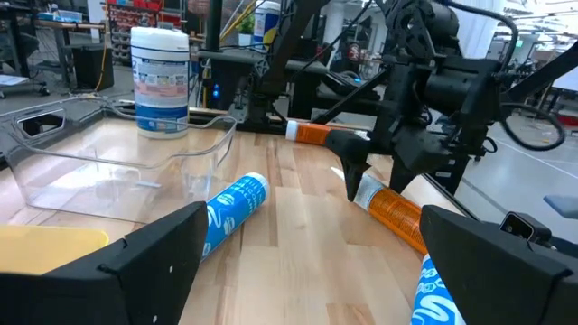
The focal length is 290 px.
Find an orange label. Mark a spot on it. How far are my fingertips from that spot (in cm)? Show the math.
Where the fingertips would meet: at (318, 216), depth ≈ 11.0 cm
Orange label: at (396, 212), depth ≈ 39.1 cm
Ahead = object depth - fingertip depth = 39.1 - 11.0 = 28.1 cm
Right of the fingertips ≈ 13.0 cm
Down from the fingertips ≈ 4.4 cm
Straight-line distance = √(ahead² + right² + down²) = √(28.1² + 13.0² + 4.4²) = 31.3 cm
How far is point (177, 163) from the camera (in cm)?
42.0
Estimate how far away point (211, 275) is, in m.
0.29
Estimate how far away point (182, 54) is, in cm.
55.3
